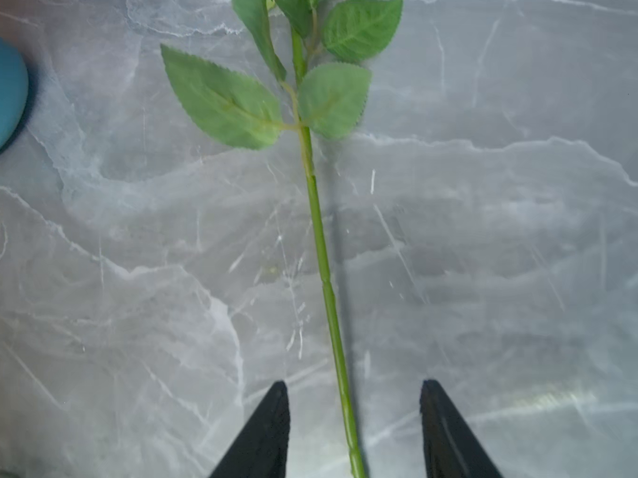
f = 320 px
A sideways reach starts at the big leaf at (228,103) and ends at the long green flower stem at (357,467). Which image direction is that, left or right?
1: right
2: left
1: right
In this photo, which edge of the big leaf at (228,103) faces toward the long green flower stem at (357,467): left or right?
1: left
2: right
2: right
